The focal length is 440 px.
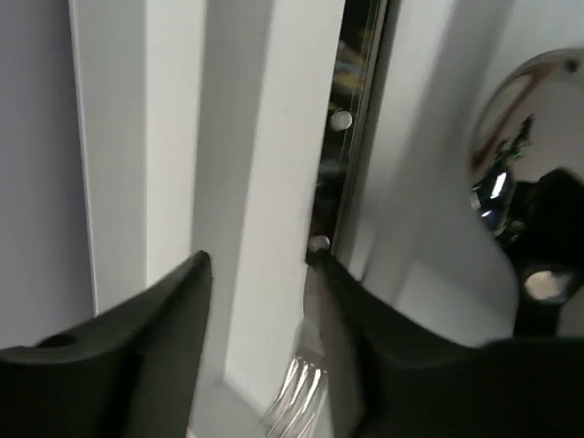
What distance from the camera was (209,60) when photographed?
0.616ft

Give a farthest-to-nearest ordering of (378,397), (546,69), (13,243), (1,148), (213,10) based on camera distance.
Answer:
(13,243), (1,148), (213,10), (546,69), (378,397)

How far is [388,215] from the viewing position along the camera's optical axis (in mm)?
154

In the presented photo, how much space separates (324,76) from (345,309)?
8.9cm

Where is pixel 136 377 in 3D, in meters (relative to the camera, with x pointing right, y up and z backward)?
(-0.028, -0.028, -0.078)

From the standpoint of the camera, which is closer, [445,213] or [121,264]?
[445,213]

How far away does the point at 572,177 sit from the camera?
0.097 metres

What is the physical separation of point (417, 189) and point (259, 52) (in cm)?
8.0

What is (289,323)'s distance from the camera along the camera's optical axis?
0.210 m

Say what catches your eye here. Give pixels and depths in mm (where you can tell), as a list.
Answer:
- spoon (556,122): 93 mm
- dark-handled fork (301,404)

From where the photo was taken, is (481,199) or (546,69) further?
(481,199)

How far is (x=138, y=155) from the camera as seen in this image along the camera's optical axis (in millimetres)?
244

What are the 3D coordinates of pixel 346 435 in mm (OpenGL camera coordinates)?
(12, -48, -99)

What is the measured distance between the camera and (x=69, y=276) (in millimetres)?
358

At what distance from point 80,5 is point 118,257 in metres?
0.145

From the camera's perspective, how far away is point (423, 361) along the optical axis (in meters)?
0.064

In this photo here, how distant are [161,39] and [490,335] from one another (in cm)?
18.5

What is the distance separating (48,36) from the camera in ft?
0.852
